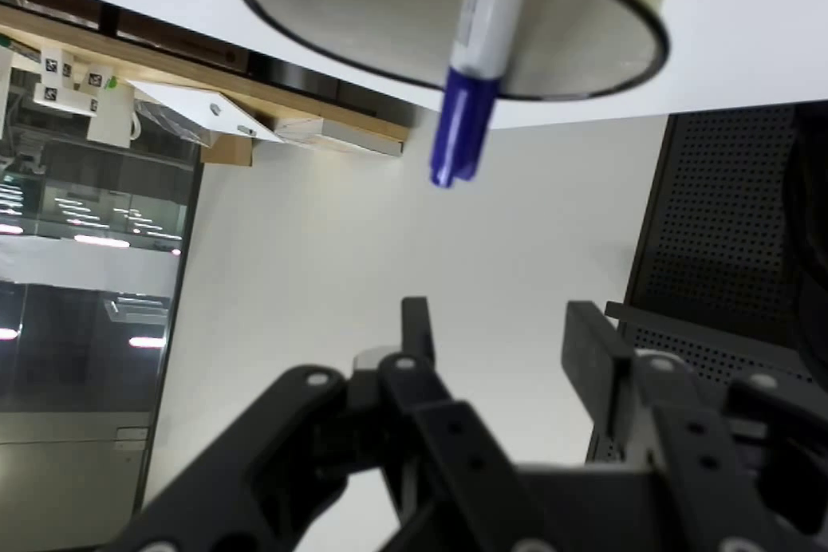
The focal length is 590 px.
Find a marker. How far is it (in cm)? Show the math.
Pixel: (488, 48)
Opposite edges: (448, 73), (499, 86)
Size in pixels = sqrt((499 - 448)**2 + (86 - 73)**2) = 53 px
Real size ~ 1.4 cm
Distance from the camera = focal length * real size / size in pixels = 590 * 1.4 / 53 = 15.6 cm
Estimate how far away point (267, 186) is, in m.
1.958
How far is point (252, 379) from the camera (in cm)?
188.9
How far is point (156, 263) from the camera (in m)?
2.729
